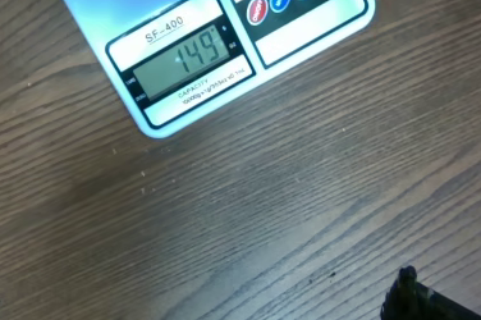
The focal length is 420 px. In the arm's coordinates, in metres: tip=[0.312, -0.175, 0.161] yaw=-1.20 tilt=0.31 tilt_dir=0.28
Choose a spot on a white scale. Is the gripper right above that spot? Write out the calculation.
White scale: pixel (294, 22)
Spot straight below the gripper: (185, 165)
Error right in the image ~ 0.061 m
Error up in the image ~ 0.086 m
Image right, in the arm's axes = (cos(yaw), sin(yaw)) = (cos(-1.20), sin(-1.20)) = (0.362, -0.932)
Image up, in the arm's axes = (-sin(yaw), cos(yaw)) = (0.932, 0.362)
Move = error right * image right + error up * image up = 0.061 * (0.362, -0.932) + 0.086 * (0.932, 0.362) = (0.102, -0.026) m
Goal = tip + move = (0.312, -0.175) + (0.102, -0.026) = (0.414, -0.201) m
Distance to move = sqrt(0.102**2 + (-0.026)**2) = 0.105 m
Lined up (within 0.02 m)? 0.105 >= 0.02, so no
